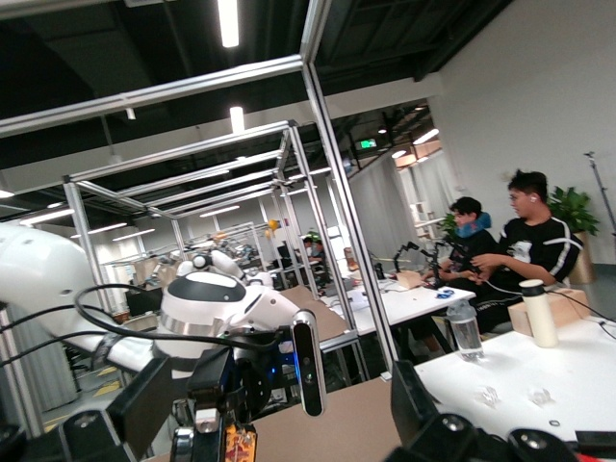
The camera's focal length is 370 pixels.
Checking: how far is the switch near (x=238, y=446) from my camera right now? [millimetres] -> 324mm.
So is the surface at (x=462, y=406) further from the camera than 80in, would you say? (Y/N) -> N.
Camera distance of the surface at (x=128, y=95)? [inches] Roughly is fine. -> 47in.
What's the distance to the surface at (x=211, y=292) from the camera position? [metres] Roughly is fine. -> 0.42m.
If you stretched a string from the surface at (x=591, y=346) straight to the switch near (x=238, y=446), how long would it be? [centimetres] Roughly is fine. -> 124cm.
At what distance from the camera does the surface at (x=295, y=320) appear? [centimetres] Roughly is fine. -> 39cm.
